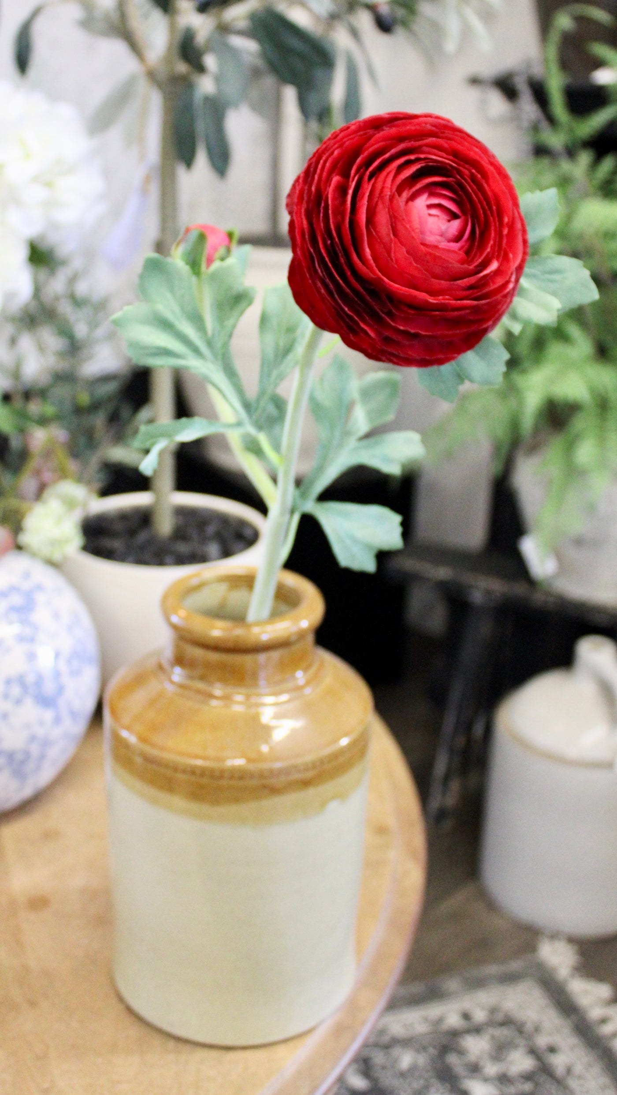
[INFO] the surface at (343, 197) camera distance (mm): 361
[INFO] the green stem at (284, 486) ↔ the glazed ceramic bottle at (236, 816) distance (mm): 125
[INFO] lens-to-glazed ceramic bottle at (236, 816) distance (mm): 454
